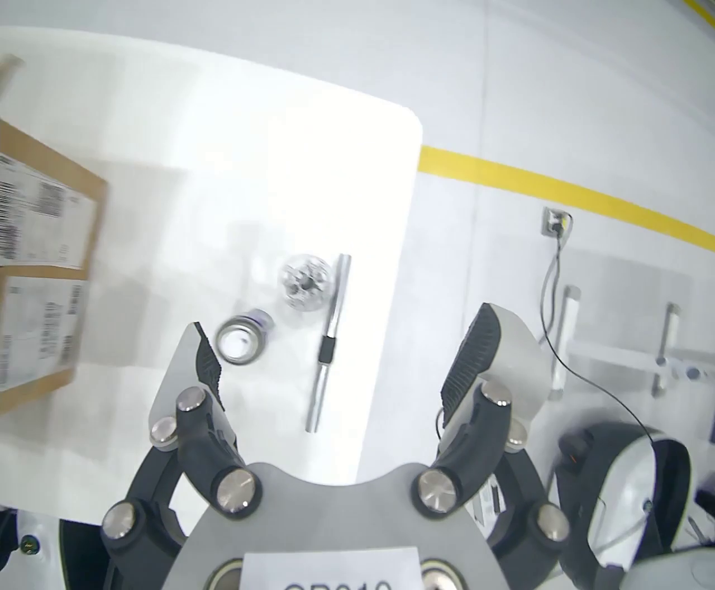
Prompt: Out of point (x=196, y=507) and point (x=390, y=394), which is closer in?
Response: Point (x=196, y=507) sits closer.

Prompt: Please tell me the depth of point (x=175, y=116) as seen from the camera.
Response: I'd say 0.296 meters.

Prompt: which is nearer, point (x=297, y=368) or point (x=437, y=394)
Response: The closer one is point (x=297, y=368).

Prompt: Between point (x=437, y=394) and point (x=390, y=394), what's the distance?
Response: About 0.171 meters apart.

